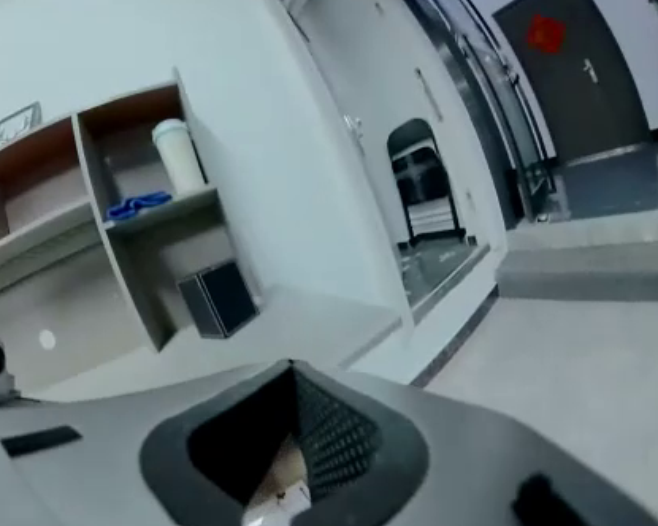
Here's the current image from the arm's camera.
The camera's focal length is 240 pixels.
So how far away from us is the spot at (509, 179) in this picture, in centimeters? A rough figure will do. 141 cm
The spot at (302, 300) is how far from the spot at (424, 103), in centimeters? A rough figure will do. 147 cm
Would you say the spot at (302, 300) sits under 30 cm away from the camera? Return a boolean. false
